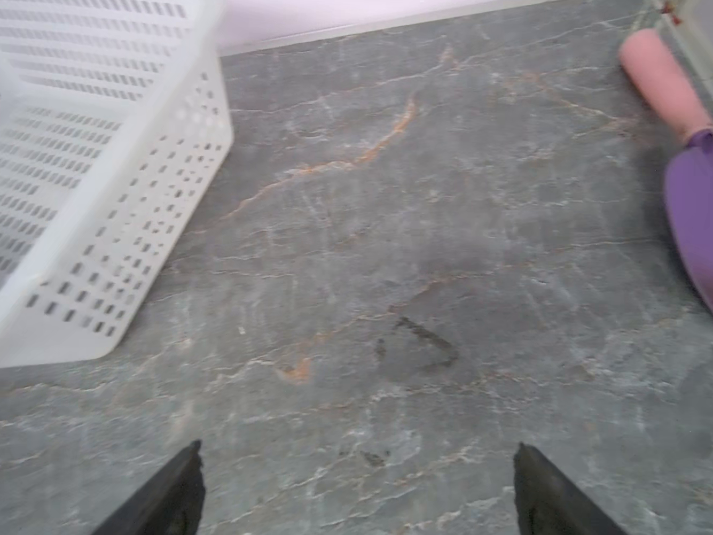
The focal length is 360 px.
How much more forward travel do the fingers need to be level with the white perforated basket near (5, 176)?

28.3 centimetres more.

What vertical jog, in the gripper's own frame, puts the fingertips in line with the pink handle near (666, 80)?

Move the gripper 8.6 centimetres up.

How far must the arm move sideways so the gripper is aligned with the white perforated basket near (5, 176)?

Maybe 34.0 centimetres to the left.

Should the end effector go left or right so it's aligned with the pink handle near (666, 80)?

Looks like right.

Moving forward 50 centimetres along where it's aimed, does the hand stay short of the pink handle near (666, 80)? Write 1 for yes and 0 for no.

0

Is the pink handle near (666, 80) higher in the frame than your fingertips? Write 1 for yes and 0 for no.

1.

